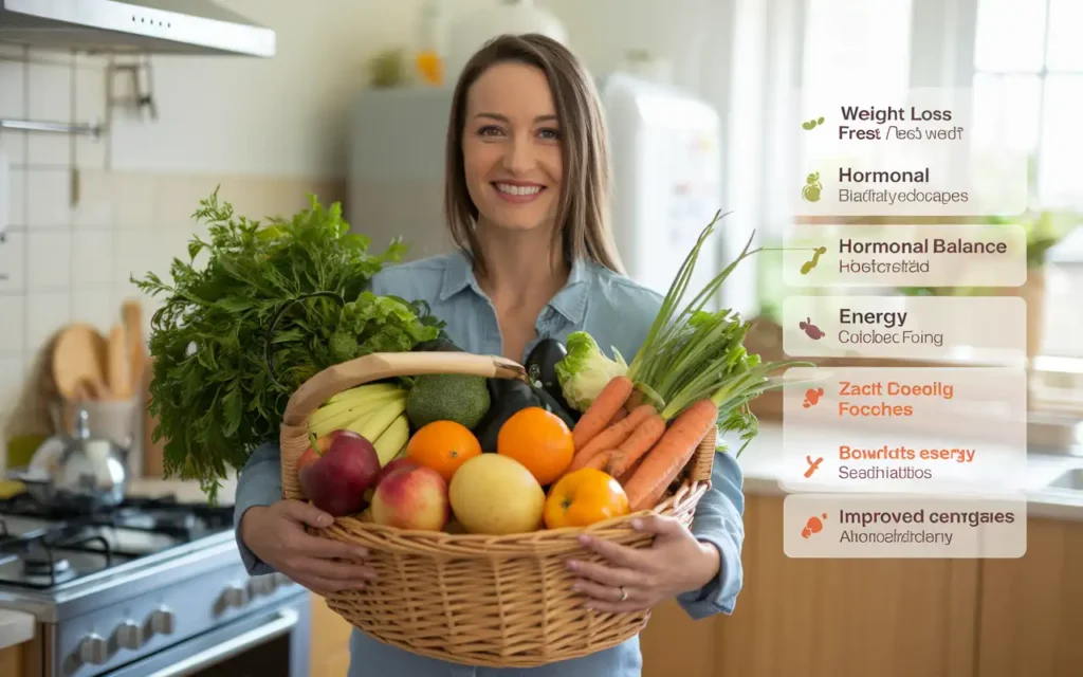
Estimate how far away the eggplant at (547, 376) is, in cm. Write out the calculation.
Edges: (553, 338), (564, 421)
Actual span ≈ 9.2 cm
Span in pixels = √((564 − 553)² + (421 − 338)²) = 84 px
Focal length ≈ 1170 px
Distance from the camera = focal length × actual span / span in pixels = 1170 × 9.2 / 84 = 128.1 cm
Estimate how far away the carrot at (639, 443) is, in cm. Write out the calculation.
Edges: (659, 416), (611, 475)
Actual span ≈ 7.6 cm
Span in pixels = √((659 − 611)² + (475 − 416)²) = 76 px
Distance from the camera = focal length × actual span / span in pixels = 1170 × 7.6 / 76 = 117.0 cm
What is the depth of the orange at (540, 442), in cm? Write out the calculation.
Edges: (505, 421), (568, 468)
Actual span ≈ 7.6 cm
Span in pixels = √((568 − 505)² + (468 − 421)²) = 79 px
Distance from the camera = focal length × actual span / span in pixels = 1170 × 7.6 / 79 = 112.6 cm
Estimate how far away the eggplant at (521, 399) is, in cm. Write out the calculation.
Edges: (477, 425), (573, 425)
Actual span ≈ 10.0 cm
Span in pixels = 573 − 477 = 96 px
Distance from the camera = focal length × actual span / span in pixels = 1170 × 10.0 / 96 = 121.9 cm
